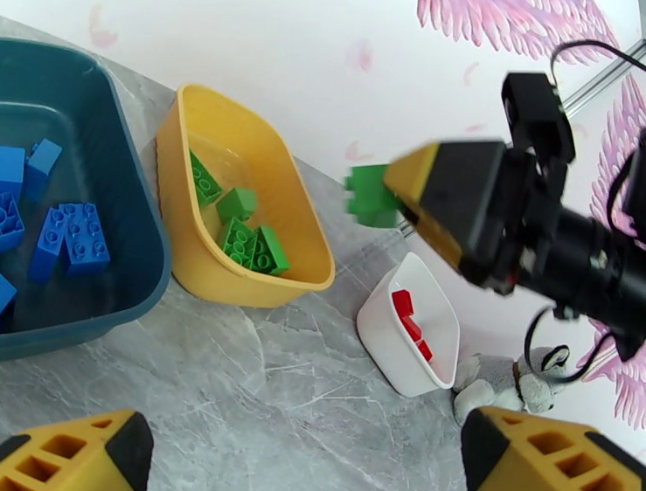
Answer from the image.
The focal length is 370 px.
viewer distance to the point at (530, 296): 0.694 meters
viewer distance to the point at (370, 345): 0.436 meters
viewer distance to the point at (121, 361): 0.205 meters
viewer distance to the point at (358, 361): 0.420 meters
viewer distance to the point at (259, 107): 0.518 meters
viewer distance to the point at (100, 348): 0.197 meters
